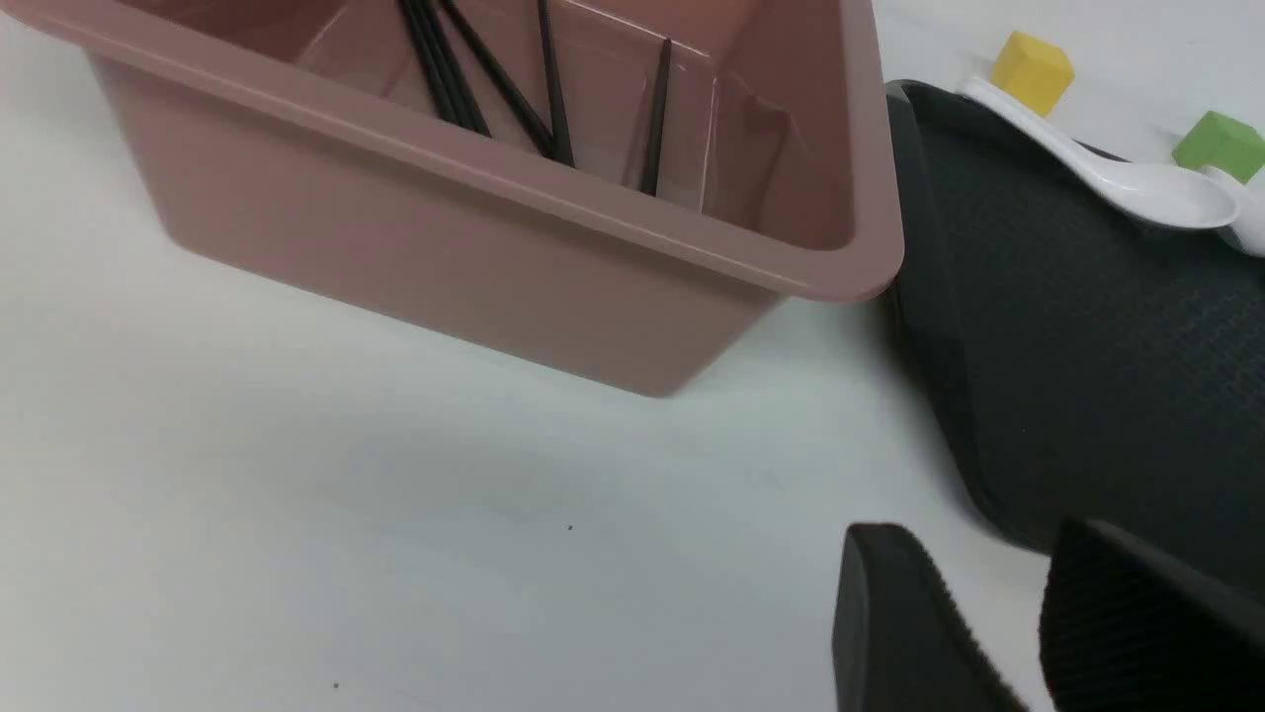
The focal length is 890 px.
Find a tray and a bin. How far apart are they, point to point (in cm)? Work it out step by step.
Tray: pixel (1088, 346), depth ≈ 38.8 cm
Bin: pixel (495, 226), depth ≈ 22.6 cm
Difference in the image plane ≈ 23.3 cm
Depth difference = 38.8 − 22.6 = 16.2 cm
Total distance = √(difference in the image plane² + depth difference²) = √(23.3² + 16.2²) = 28.4 cm
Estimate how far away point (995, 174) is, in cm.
46.6
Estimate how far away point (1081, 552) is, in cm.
10.9
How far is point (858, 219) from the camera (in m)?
0.240
